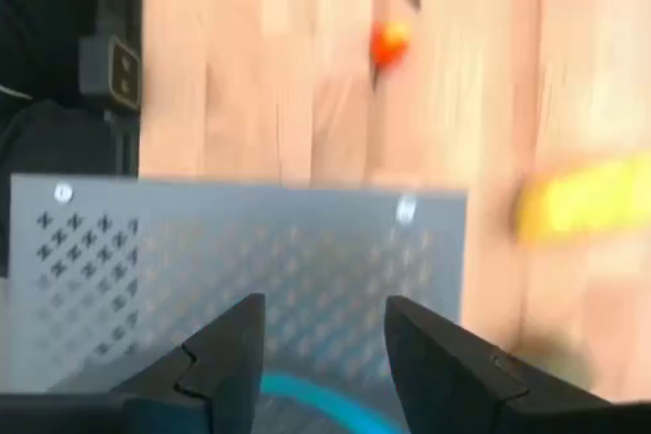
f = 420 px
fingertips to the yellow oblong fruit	0.30 m
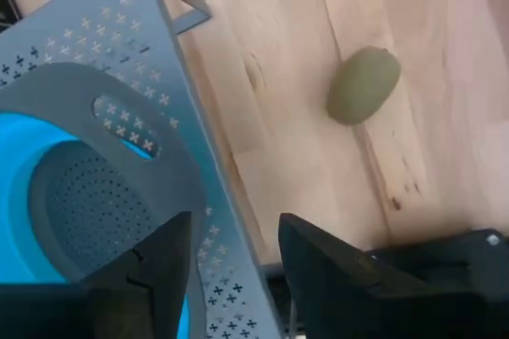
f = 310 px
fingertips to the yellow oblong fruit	0.22 m
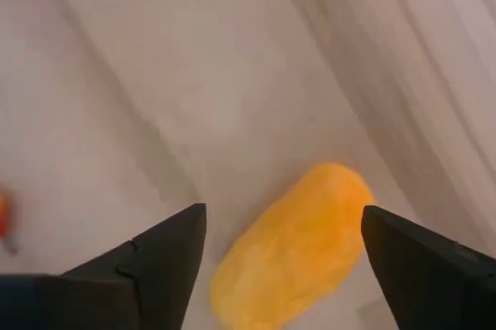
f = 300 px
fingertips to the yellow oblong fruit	0.05 m
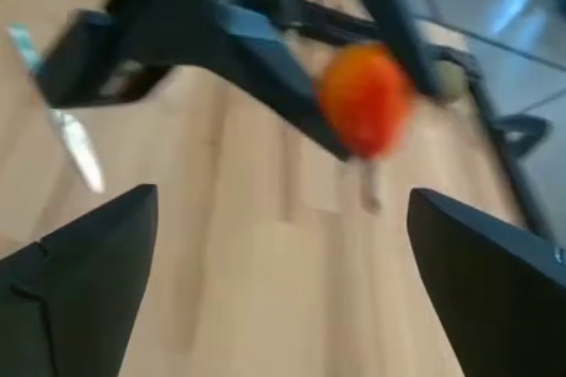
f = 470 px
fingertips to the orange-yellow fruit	0.04 m
